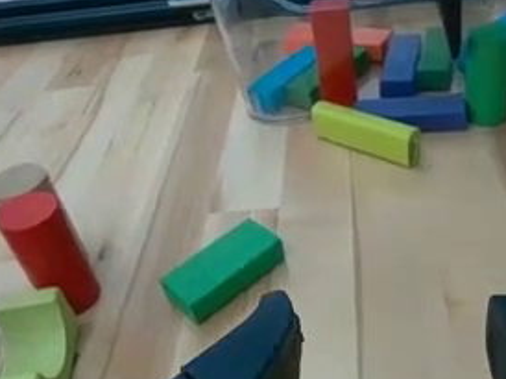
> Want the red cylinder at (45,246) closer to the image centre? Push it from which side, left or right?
left
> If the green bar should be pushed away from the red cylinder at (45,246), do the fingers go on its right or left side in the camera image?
left
